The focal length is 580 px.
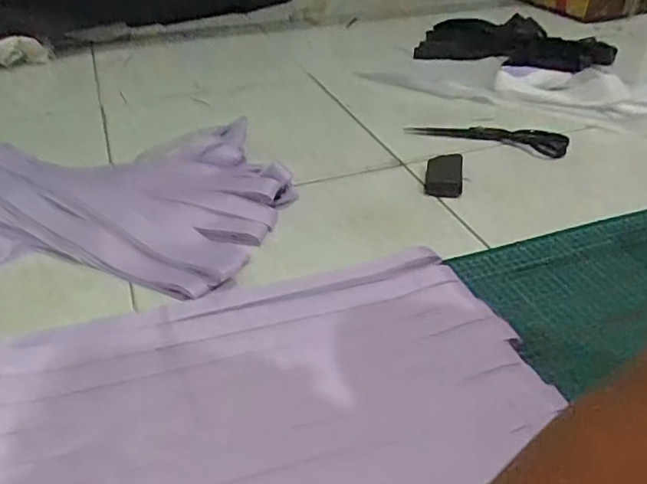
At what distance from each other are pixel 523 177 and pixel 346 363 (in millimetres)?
428

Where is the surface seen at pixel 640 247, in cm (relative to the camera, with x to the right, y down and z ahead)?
(36.2, 0.7, 66.1)

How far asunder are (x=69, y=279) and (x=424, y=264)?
1.252 ft

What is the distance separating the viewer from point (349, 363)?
0.512 metres

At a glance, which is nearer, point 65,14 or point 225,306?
point 225,306

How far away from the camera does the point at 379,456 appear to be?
430mm

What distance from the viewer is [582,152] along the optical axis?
2.864 feet

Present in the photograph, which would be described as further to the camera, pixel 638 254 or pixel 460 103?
pixel 460 103

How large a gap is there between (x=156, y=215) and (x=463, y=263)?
0.352 metres

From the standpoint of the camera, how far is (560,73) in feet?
3.578

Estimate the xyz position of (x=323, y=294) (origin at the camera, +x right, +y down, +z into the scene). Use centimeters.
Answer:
(0.0, 5.3, 58.6)

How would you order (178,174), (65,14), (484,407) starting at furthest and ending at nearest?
(65,14) → (178,174) → (484,407)

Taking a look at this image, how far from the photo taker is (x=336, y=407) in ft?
1.534

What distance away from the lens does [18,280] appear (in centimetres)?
60.0

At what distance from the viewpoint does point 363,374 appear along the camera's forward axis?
0.498 m

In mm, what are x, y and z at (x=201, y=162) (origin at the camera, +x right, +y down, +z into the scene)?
(-165, -107, 783)

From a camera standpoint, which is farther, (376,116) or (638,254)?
(376,116)

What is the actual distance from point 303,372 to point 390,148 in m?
0.492

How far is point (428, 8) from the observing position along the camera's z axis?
1783mm

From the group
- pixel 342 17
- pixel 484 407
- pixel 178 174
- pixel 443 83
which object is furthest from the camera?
pixel 342 17

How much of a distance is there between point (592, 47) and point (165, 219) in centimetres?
98.2

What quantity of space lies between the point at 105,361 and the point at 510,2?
1.240m

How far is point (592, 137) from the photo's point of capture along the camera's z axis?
2.982 feet
